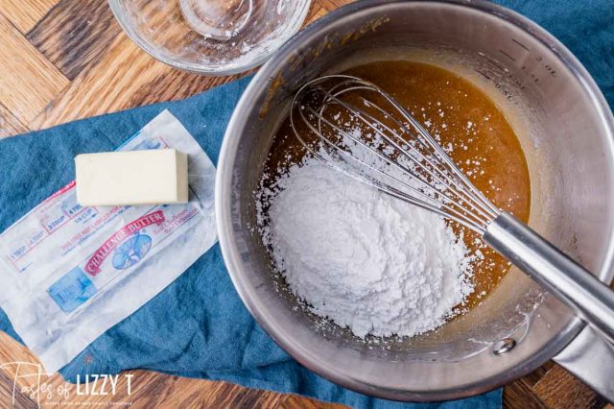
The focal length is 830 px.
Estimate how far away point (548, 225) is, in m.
0.573
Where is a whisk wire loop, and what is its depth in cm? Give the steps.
Location: (386, 150)
Edge pixels: (297, 92), (493, 219)
Size in pixels = √((493 - 297)² + (219 - 92)²) = 234 px
Physical size ≈ 16.0 cm
Depth = focal length × physical size / size in pixels = 830 × 16.0 / 234 = 56.8 cm
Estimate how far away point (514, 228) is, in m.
0.484
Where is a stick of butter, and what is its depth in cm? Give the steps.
Location: (131, 178)
Edge pixels: (76, 179), (187, 176)
Size in pixels = √((187 - 76)² + (179 - 176)²) = 111 px
Physical size ≈ 7.7 cm
Depth = focal length × physical size / size in pixels = 830 × 7.7 / 111 = 57.6 cm
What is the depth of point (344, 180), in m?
0.563
